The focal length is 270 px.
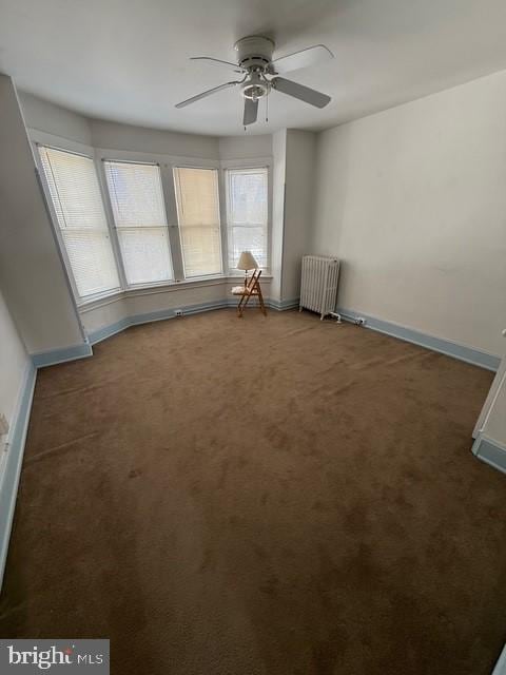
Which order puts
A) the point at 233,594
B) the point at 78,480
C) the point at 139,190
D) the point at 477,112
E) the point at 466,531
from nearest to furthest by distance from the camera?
the point at 233,594
the point at 466,531
the point at 78,480
the point at 477,112
the point at 139,190

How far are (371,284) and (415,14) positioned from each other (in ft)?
8.17

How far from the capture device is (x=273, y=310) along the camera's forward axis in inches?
180

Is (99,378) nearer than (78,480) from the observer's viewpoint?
No

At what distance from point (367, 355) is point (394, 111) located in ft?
8.97

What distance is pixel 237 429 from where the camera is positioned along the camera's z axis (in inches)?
79.4

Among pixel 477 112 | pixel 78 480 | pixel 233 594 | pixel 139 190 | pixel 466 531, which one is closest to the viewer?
pixel 233 594

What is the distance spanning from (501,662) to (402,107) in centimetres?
417

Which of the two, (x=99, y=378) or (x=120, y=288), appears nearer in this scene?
(x=99, y=378)

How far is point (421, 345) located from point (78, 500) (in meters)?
3.60

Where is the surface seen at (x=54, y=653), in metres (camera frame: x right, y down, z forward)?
(-0.74, 1.17, 0.99)

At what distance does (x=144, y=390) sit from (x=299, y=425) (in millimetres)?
1460

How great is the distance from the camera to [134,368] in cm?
287

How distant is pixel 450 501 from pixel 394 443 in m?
0.43

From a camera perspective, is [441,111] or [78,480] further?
[441,111]

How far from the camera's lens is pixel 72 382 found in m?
2.63

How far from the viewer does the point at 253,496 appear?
154 cm

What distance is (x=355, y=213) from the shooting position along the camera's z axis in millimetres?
3621

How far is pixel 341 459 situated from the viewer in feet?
5.77

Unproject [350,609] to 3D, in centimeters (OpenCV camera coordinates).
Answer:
(40, 111, 108)

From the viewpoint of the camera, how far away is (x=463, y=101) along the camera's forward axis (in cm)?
247

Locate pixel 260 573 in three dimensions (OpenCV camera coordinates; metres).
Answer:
(0.04, 1.06, 1.20)

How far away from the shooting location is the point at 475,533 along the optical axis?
1.34m
